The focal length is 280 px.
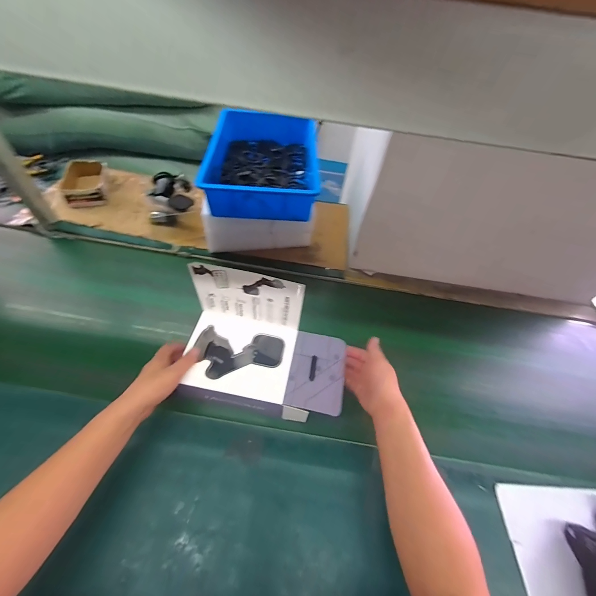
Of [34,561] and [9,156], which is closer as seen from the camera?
[34,561]

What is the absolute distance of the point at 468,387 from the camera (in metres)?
0.668

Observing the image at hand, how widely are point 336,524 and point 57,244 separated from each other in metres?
1.005

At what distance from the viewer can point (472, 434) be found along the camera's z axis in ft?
1.883

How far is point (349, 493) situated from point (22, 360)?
2.594 ft

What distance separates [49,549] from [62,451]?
0.111m

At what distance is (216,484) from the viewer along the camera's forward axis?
0.469 meters

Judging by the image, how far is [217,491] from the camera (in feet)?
1.524

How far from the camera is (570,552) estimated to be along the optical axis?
444mm

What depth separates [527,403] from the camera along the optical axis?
0.656m

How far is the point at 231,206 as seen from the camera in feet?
2.195

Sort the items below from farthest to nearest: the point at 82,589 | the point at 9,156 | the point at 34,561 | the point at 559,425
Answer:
the point at 9,156
the point at 559,425
the point at 82,589
the point at 34,561

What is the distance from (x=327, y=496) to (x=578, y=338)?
728mm

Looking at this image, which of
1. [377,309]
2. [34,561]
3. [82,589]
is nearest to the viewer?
[34,561]

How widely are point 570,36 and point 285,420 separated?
54.8 centimetres

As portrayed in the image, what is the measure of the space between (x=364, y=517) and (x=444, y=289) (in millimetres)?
565

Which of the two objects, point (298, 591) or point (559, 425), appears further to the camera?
point (559, 425)

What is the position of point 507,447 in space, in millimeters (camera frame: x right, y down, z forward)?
(409, 293, 556)

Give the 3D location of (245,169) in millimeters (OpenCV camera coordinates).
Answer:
(-144, -351, 774)

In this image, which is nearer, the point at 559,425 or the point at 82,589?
the point at 82,589

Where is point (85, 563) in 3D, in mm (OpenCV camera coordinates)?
(-294, 368, 394)

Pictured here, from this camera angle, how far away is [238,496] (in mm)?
462

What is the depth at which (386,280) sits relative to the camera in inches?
30.73
